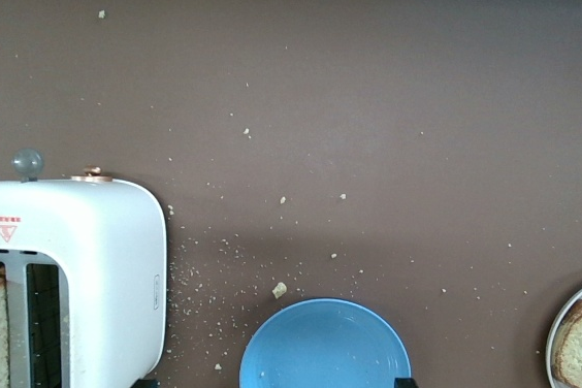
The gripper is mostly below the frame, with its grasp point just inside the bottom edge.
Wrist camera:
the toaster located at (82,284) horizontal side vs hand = left
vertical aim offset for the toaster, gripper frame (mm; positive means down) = -13
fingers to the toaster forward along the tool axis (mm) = 141
